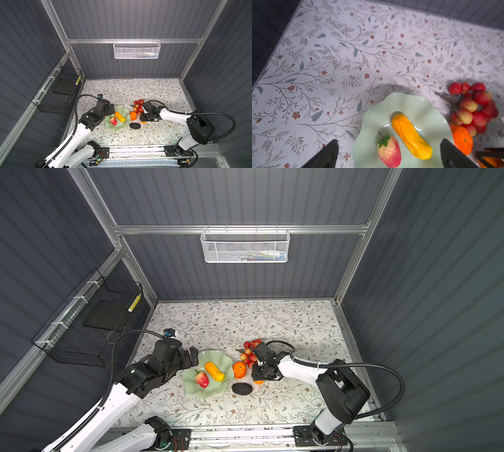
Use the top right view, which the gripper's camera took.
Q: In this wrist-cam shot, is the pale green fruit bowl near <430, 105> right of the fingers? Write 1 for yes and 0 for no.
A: 1
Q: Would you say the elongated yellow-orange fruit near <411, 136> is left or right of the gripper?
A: right
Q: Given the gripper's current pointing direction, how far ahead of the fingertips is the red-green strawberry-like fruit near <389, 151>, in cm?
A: 8.3 cm
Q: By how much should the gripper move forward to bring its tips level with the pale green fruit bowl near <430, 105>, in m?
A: 0.162 m
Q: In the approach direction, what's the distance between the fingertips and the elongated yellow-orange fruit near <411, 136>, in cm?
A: 11.3 cm
